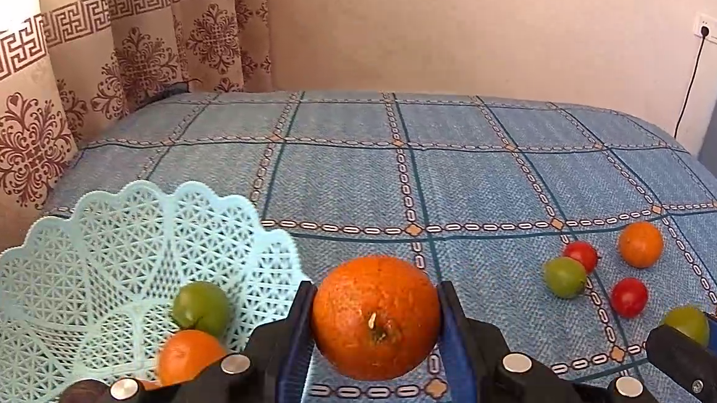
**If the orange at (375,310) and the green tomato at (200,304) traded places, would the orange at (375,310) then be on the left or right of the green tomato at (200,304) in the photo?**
left

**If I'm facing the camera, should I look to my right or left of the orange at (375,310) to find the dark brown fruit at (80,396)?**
right

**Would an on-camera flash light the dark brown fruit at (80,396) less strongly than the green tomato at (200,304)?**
no

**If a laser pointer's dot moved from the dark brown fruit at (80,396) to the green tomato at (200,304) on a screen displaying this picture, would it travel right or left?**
right

